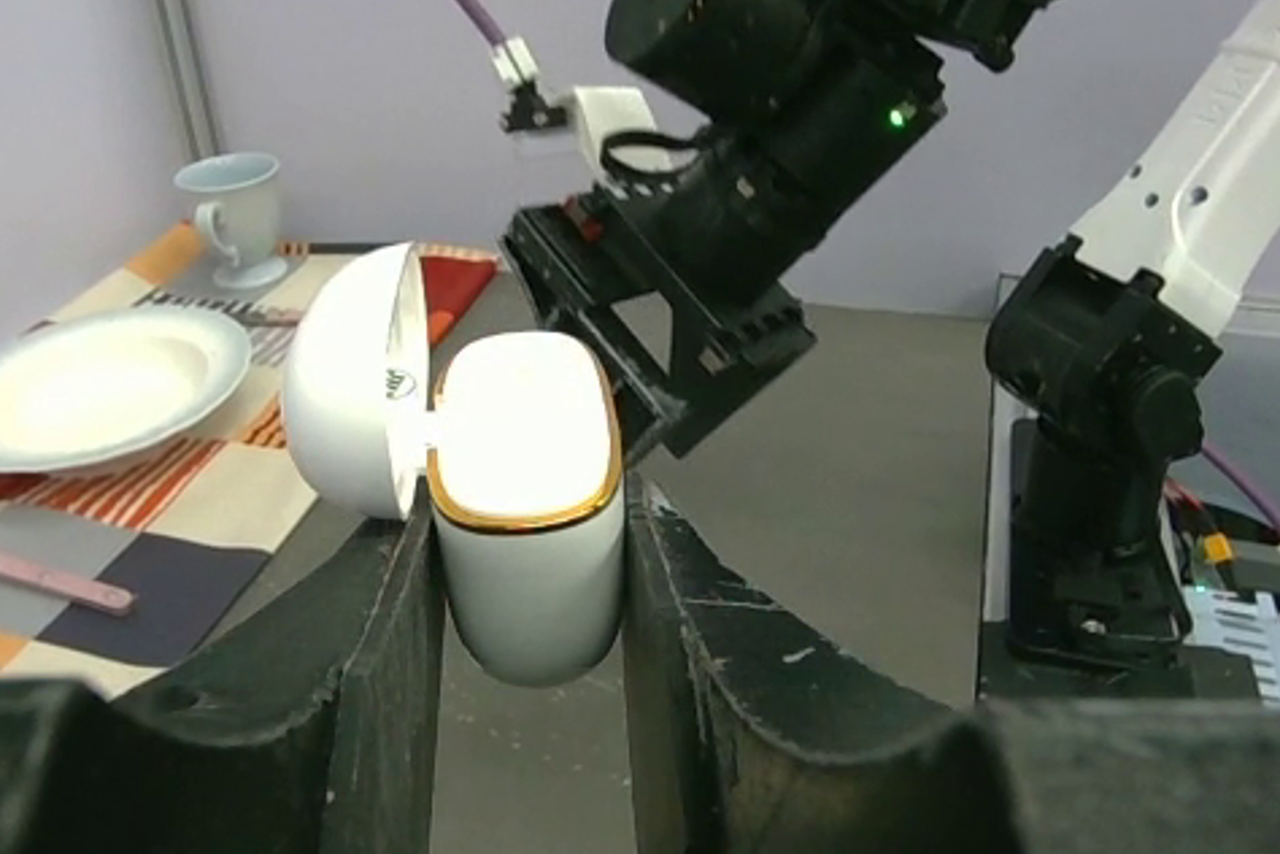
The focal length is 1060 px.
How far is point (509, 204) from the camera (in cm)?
92.5
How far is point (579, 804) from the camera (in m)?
0.437
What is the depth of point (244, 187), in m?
0.850
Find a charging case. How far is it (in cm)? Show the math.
Location: (517, 447)
Edges: (325, 288), (620, 597)
Size in the image = sqrt((620 - 325)**2 + (597 - 288)**2) = 427 px
Real size ~ 5.2 cm
Distance = focal length * real size / size in the image = 1060 * 5.2 / 427 = 12.9 cm
